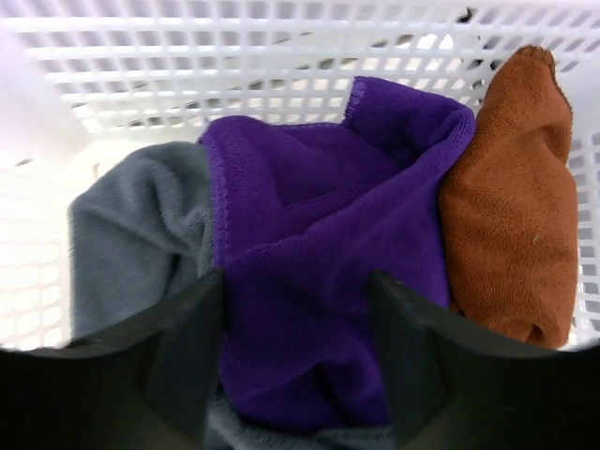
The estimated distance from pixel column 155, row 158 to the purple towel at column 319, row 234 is 9.0 cm.
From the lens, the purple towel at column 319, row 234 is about 12.7 cm away.
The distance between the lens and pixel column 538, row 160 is 17.1 cm.
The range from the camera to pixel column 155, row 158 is 16.9 cm.
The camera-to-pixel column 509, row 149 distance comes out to 16.6 cm.
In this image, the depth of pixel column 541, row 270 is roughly 16.6 cm.
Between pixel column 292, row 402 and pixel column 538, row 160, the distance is 15.4 cm.
